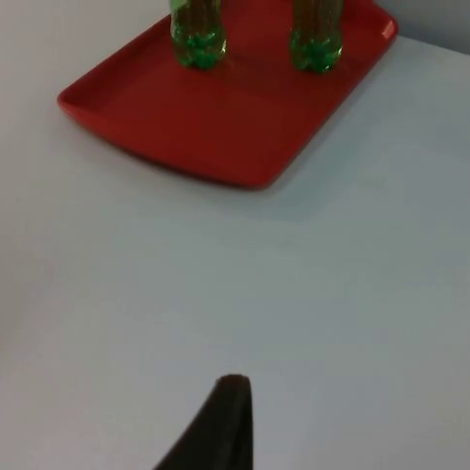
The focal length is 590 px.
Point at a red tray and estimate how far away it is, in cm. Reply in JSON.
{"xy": [232, 124], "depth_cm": 62.0}
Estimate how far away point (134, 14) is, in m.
0.76
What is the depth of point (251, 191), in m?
0.56
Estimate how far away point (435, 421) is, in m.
0.41
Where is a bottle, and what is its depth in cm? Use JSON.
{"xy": [197, 31], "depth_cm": 66.1}
